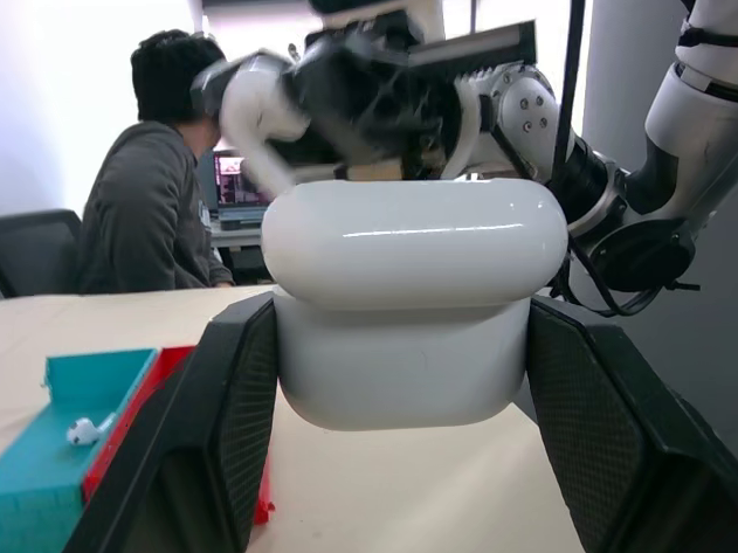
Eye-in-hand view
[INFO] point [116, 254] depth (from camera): 82.2 centimeters
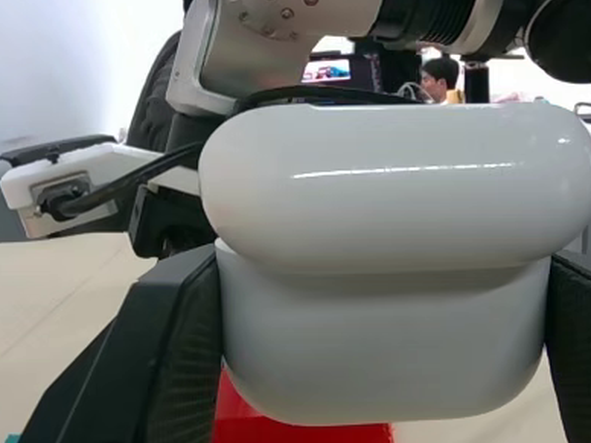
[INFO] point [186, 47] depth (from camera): 26.1 centimeters
